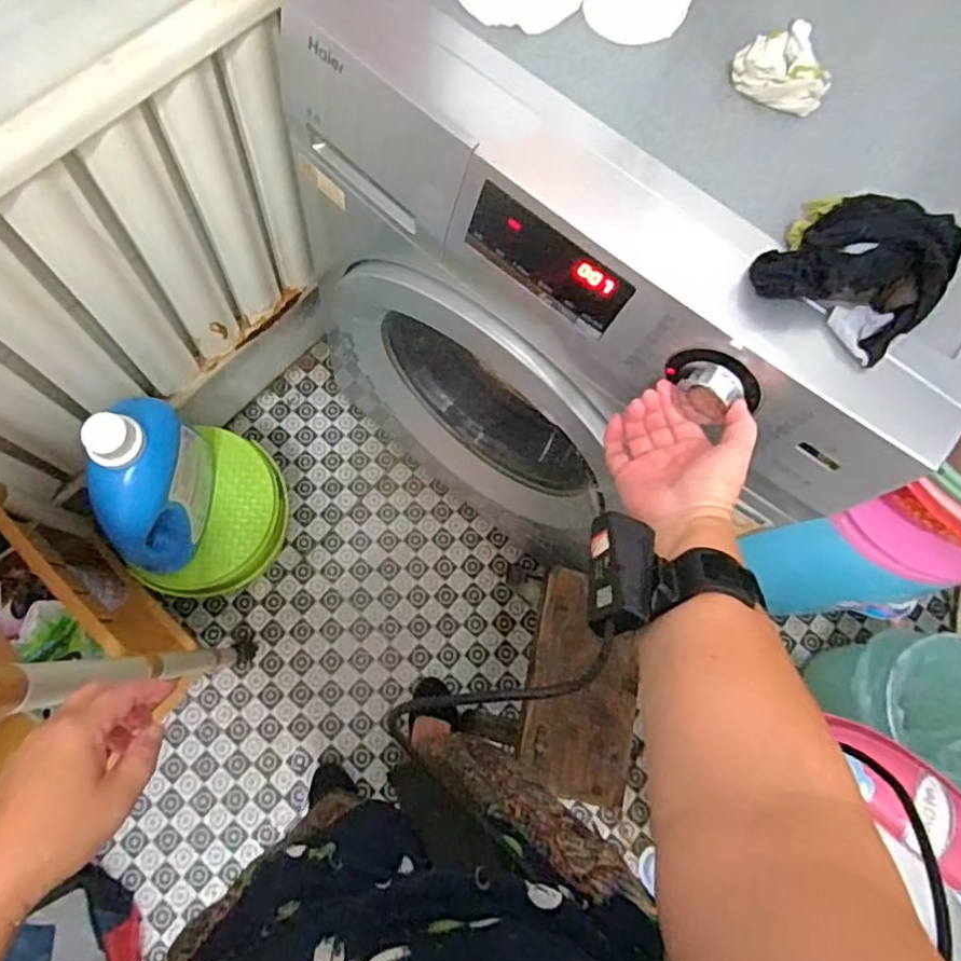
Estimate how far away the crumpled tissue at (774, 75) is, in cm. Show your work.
Edge pixels: (732, 87), (816, 54)
Physical size ≈ 6.9 cm
Size in the image = √((816 − 732)² + (87 − 54)²) = 90 px
Focal length ≈ 650 px
Distance = focal length × physical size / size in the image = 650 × 6.9 / 90 = 49.8 cm
